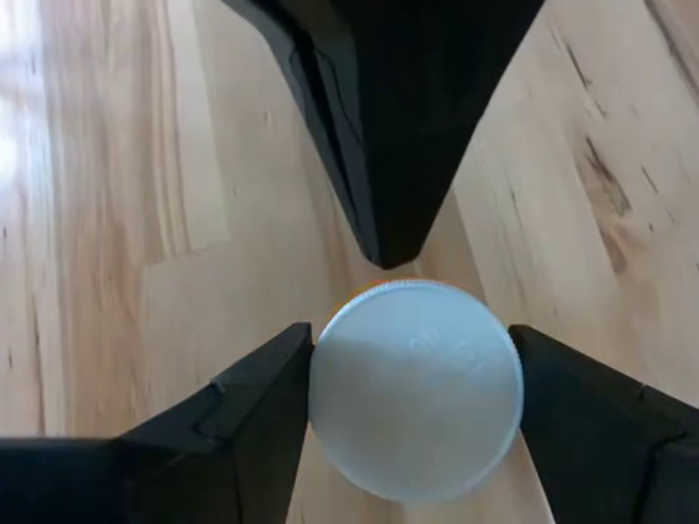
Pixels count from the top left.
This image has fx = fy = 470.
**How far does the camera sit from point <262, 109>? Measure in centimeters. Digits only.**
19.2

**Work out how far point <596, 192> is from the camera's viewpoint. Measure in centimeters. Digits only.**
15.9

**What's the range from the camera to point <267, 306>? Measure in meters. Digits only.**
0.177

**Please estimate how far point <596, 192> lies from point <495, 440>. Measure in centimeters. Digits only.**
10.5

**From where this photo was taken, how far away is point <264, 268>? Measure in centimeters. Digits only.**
17.9

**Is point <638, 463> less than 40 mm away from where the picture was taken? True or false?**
False

